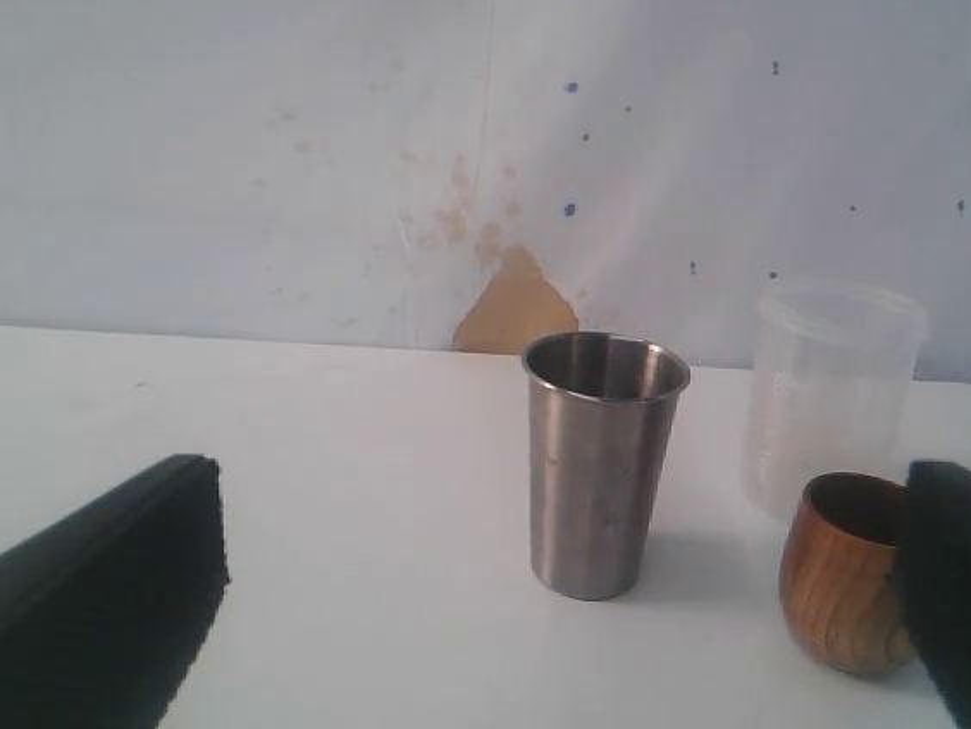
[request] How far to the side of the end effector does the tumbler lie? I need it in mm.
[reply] Right 23 mm
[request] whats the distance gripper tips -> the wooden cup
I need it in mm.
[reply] 319 mm
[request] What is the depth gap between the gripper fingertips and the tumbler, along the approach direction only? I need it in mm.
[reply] 254 mm
